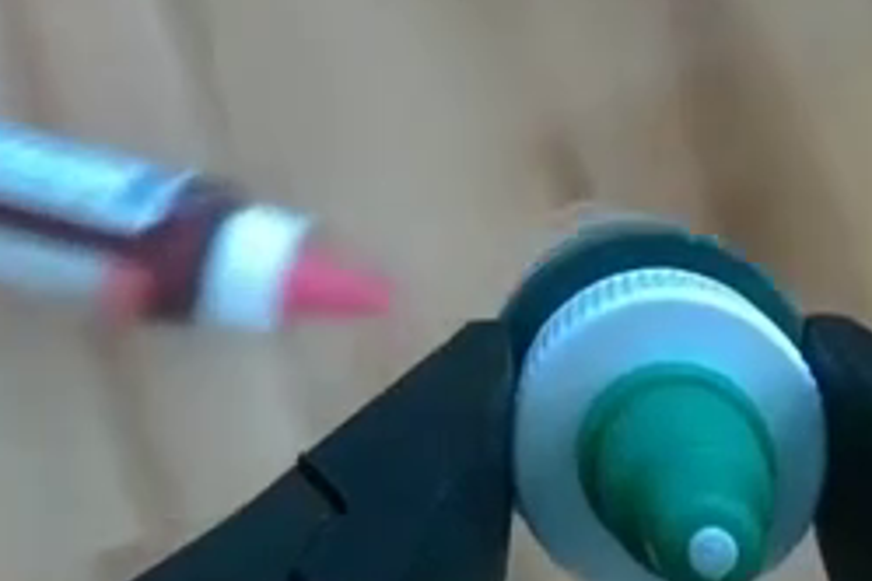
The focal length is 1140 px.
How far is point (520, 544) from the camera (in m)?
0.283
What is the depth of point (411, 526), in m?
0.067
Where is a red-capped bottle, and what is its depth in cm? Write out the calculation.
Location: (29, 211)
Edge pixels: (100, 313), (141, 157)
Size in pixels = sqrt((141 - 100)^2 + (313 - 157)^2) = 161 px
Actual size: about 3.7 cm
Depth = focal length * actual size / size in pixels = 1140 * 3.7 / 161 = 26.2 cm
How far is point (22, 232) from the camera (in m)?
0.249
